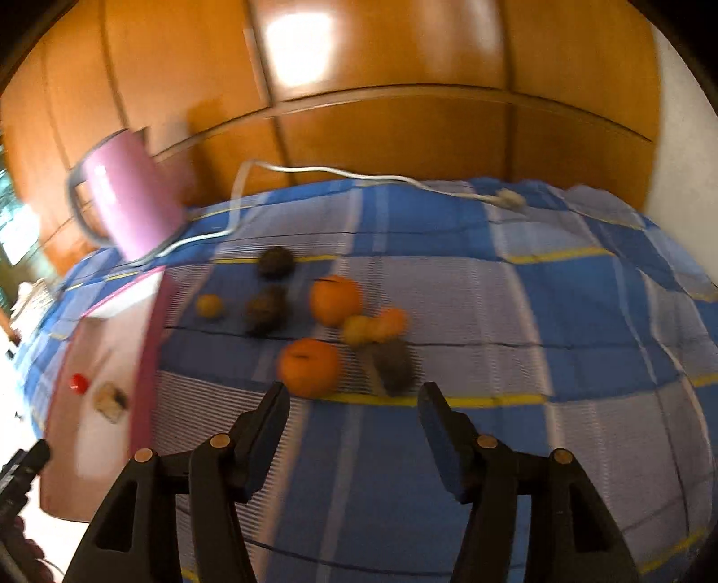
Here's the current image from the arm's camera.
Of the surface at 505,190 and the surface at 363,276, which lies nearer to the camera? Format: JSON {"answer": "surface at 363,276"}
Of the surface at 398,385 and the surface at 246,293, which lies nearer to the camera? Format: JSON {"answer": "surface at 398,385"}
Of the surface at 504,166 and the surface at 224,288, which lies nearer to the camera? Format: JSON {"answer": "surface at 224,288"}
The surface at 409,520: less than 6 centimetres from camera? Format: JSON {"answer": false}
